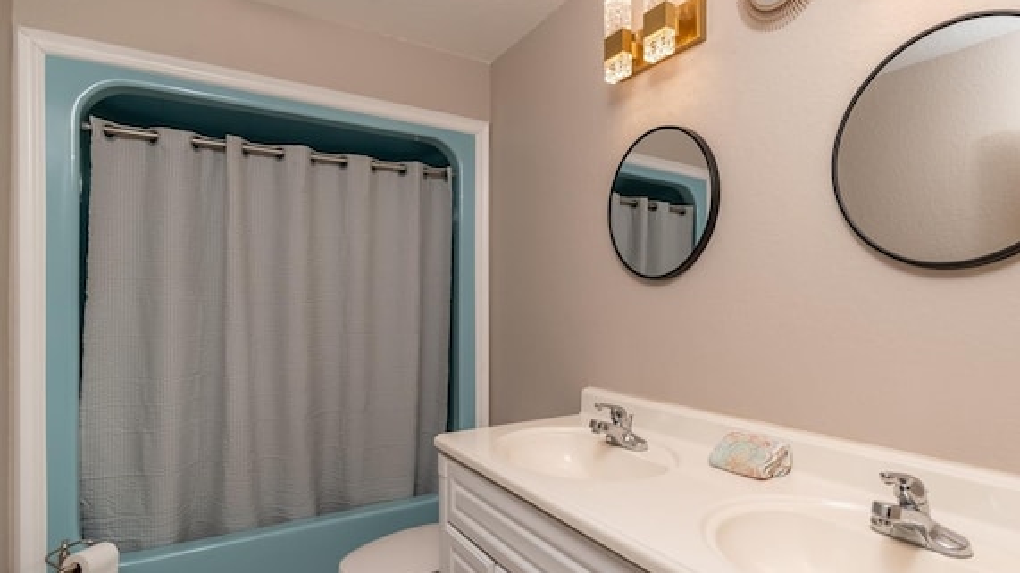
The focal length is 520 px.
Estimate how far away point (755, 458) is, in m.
1.128
